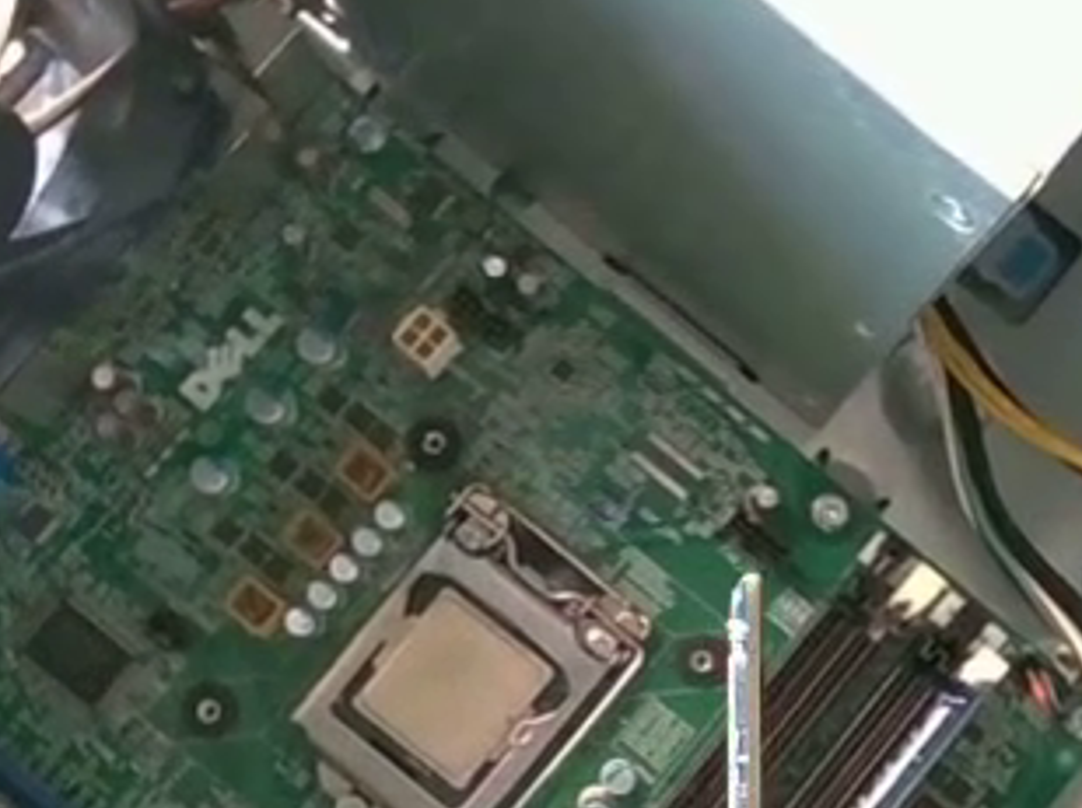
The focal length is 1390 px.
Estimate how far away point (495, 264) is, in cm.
29.6
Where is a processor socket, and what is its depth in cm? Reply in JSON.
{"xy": [498, 652], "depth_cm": 29.6}
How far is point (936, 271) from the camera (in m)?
0.201
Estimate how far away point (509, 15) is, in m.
0.231
